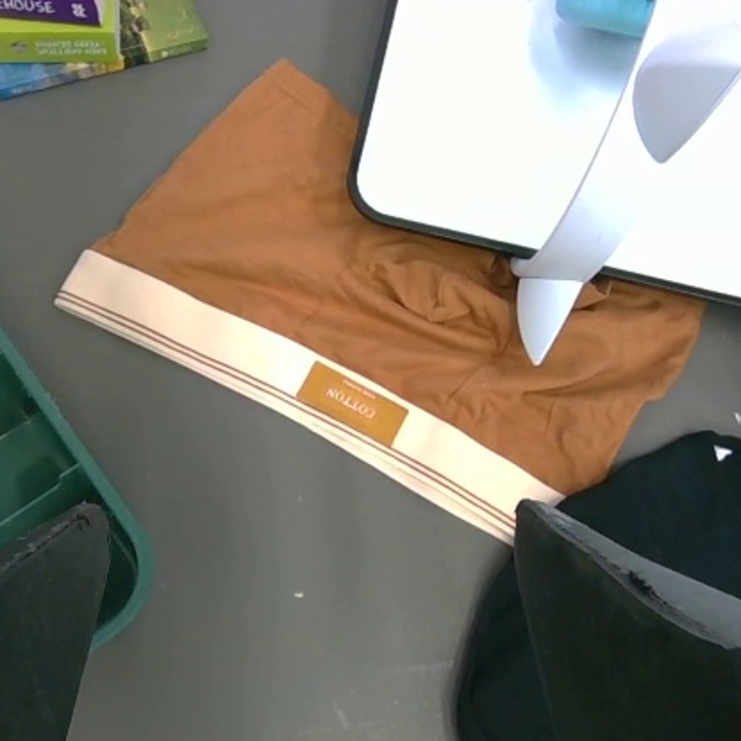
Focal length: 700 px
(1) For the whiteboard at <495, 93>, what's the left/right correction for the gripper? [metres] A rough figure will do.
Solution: 0.10 m right to line up with the whiteboard at <495, 93>.
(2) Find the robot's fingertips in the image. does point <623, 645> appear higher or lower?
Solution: Point <623, 645> is lower in the image.
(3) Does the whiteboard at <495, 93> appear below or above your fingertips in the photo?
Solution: The whiteboard at <495, 93> appears above the fingertips in the photo.
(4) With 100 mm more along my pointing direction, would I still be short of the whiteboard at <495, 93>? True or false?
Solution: True
